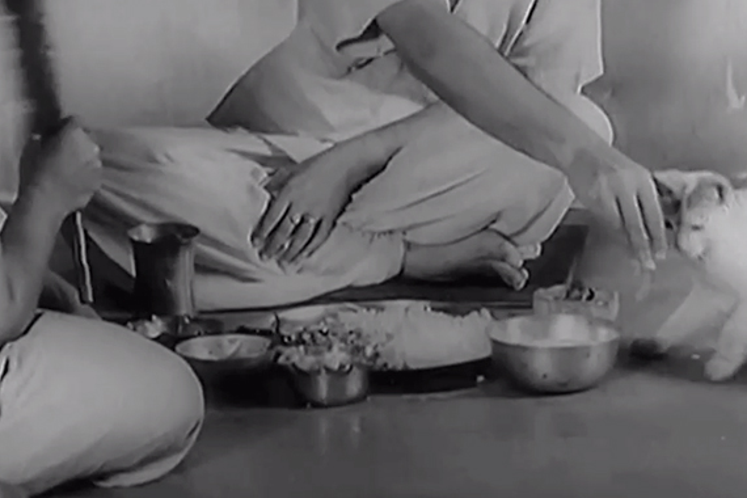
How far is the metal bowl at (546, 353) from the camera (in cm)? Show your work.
Edges: (491, 351), (618, 351)
Real span ≈ 20.0 cm
Span in the image = 618 - 491 = 127 px
Focal length ≈ 1190 px
Distance from the camera = focal length × real span / span in the image = 1190 × 20.0 / 127 = 187.4 cm
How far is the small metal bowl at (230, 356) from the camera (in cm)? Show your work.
Edges: (176, 351), (271, 345)
Real span ≈ 15.3 cm
Span in the image = √((271 - 176)² + (351 - 345)²) = 95 px
Distance from the camera = focal length × real span / span in the image = 1190 × 15.3 / 95 = 191.7 cm
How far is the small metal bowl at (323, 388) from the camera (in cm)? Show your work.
Edges: (293, 387), (369, 384)
Real span ≈ 12.0 cm
Span in the image = √((369 - 293)² + (387 - 384)²) = 76 px
Distance from the camera = focal length × real span / span in the image = 1190 × 12.0 / 76 = 187.9 cm
